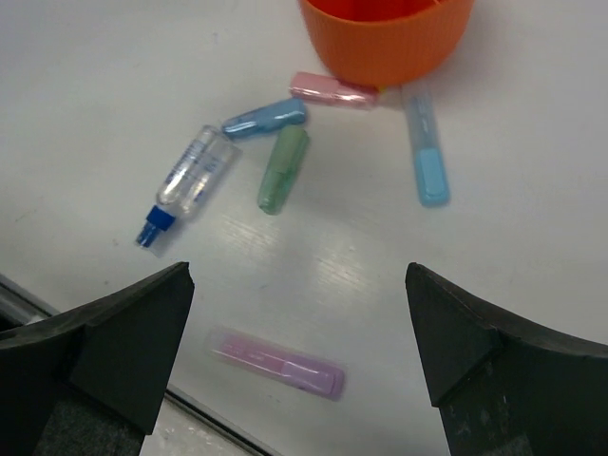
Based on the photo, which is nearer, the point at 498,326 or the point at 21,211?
the point at 498,326

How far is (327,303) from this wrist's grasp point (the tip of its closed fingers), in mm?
166

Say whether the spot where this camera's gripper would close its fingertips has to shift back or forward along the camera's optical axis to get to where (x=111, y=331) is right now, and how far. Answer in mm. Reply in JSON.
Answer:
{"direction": "back", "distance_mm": 58}

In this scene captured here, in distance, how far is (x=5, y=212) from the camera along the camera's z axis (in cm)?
41.1

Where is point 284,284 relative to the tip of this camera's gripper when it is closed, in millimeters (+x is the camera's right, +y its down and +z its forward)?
(-18, 32, 171)

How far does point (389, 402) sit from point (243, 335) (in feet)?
0.418

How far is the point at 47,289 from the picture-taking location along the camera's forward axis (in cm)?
37.1

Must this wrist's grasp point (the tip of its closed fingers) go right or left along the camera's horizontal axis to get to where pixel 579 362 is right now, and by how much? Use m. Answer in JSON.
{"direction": "right", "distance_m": 0.044}

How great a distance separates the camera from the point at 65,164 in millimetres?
412

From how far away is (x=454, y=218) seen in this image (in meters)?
0.305

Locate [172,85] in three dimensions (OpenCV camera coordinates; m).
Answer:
(-0.155, -0.156, 0.411)

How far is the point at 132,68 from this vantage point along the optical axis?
43.1cm

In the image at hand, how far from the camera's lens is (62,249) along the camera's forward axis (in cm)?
38.0

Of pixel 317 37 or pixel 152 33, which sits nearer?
pixel 317 37

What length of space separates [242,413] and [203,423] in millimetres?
33

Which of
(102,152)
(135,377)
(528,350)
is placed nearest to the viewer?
(528,350)

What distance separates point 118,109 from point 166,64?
0.075 meters

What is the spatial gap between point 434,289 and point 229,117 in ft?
1.055

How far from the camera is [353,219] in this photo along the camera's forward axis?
1.059 feet

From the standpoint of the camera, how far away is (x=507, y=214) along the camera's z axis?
29.7 cm

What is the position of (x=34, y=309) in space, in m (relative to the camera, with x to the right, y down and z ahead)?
(-0.277, 0.084, 0.367)

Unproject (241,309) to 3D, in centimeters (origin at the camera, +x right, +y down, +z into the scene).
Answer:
(-6.1, 7.2, 32.2)

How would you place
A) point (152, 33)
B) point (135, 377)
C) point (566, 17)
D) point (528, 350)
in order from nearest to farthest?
1. point (528, 350)
2. point (135, 377)
3. point (566, 17)
4. point (152, 33)

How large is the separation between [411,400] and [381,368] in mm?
31

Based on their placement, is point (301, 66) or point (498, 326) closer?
point (498, 326)

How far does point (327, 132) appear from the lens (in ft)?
1.156

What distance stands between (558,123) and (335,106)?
0.630ft
